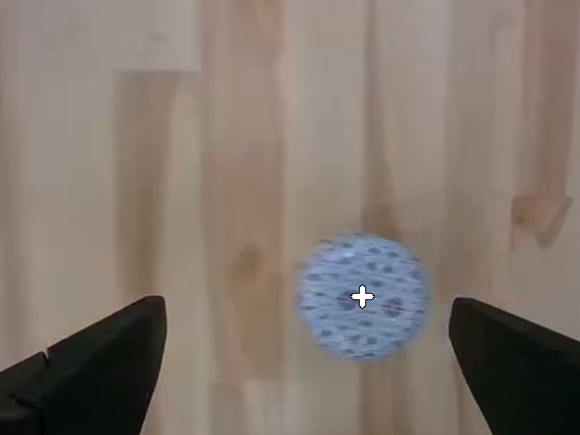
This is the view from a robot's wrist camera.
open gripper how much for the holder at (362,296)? 65 mm
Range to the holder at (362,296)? 219 mm
